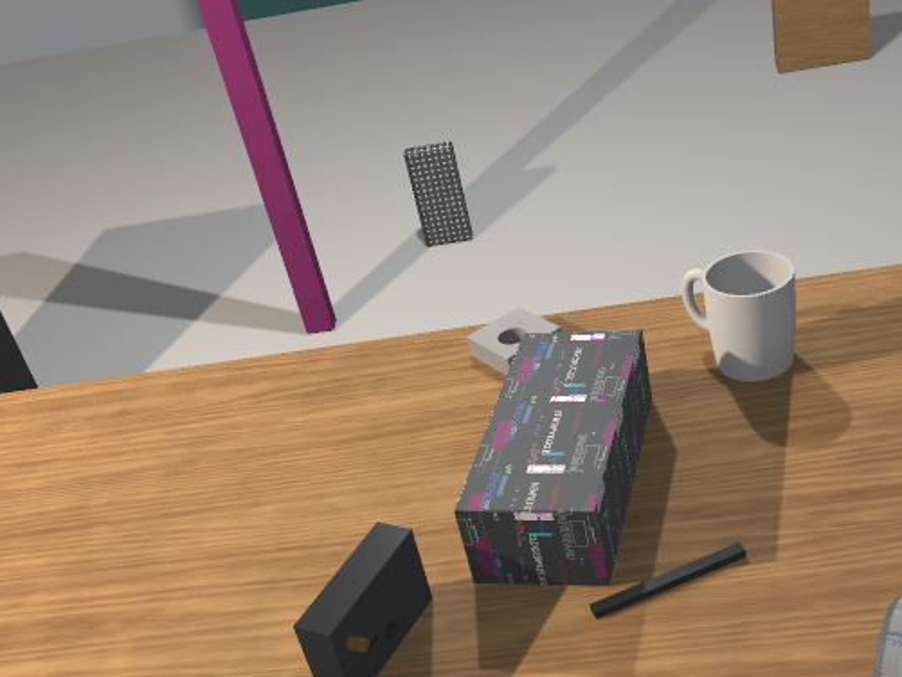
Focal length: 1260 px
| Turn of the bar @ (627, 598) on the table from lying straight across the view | 19 degrees |
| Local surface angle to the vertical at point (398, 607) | 0 degrees |
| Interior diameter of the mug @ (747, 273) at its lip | 7.0cm |
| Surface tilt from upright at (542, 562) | 0 degrees |
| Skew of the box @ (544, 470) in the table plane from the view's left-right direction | 75 degrees |
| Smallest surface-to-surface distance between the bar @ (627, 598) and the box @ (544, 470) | 1.5cm |
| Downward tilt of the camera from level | 31 degrees |
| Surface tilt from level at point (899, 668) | 43 degrees |
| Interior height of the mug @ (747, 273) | 8.1cm |
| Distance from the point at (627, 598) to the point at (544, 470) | 10.9cm |
